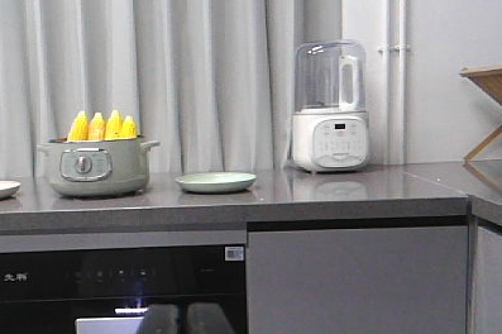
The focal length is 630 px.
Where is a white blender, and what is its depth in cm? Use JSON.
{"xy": [329, 122], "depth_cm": 170.5}
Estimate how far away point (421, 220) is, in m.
1.320
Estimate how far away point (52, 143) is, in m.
1.474
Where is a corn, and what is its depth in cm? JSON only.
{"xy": [79, 132], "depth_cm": 157.4}
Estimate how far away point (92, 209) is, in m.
1.330
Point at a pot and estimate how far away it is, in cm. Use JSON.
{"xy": [90, 168], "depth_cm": 141.6}
